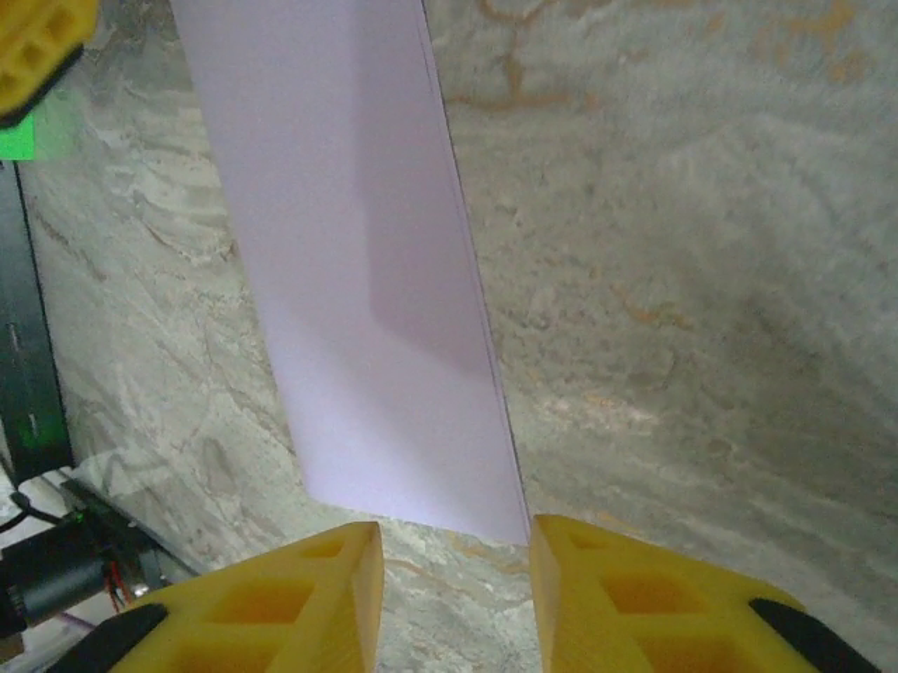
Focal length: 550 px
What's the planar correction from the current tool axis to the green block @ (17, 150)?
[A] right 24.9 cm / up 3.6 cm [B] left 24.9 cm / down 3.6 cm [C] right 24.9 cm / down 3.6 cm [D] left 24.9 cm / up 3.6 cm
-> [D] left 24.9 cm / up 3.6 cm
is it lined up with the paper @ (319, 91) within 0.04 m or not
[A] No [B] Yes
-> [A] No
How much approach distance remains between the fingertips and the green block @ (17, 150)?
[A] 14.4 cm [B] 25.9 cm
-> [B] 25.9 cm
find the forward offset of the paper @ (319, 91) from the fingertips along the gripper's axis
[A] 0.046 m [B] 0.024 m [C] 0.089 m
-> [C] 0.089 m
